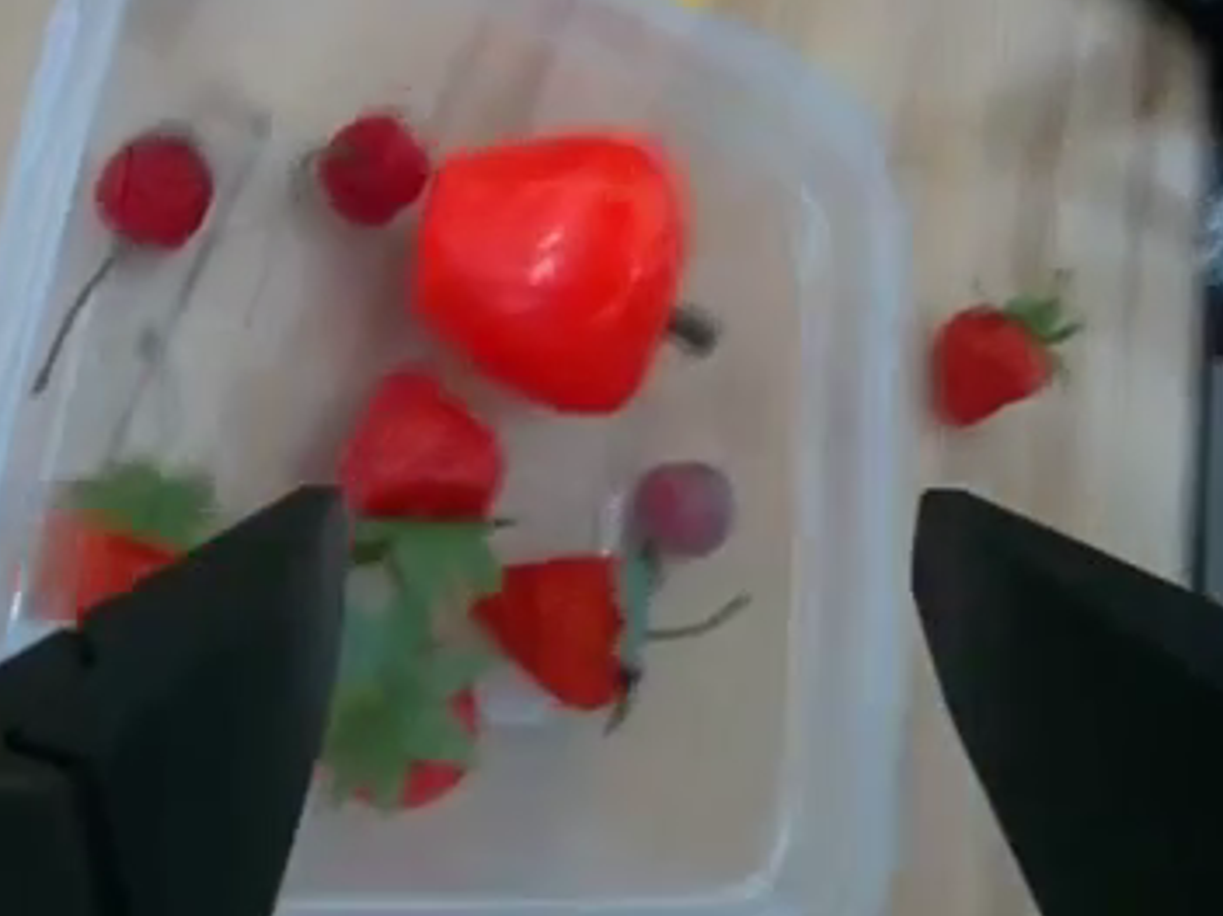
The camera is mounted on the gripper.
open gripper how much for the red berry at pixel (371,165)? Answer in a sentence.
=> I'd say 21 mm.
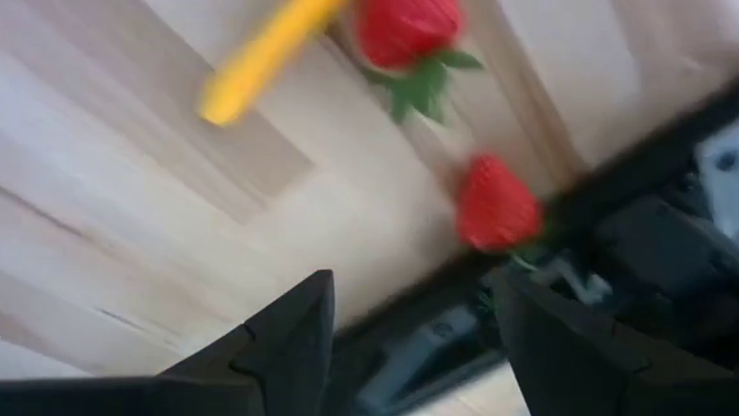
open gripper how much for the red strawberry at pixel (499,219)? Answer in a sentence.
=> I'd say 31 mm.
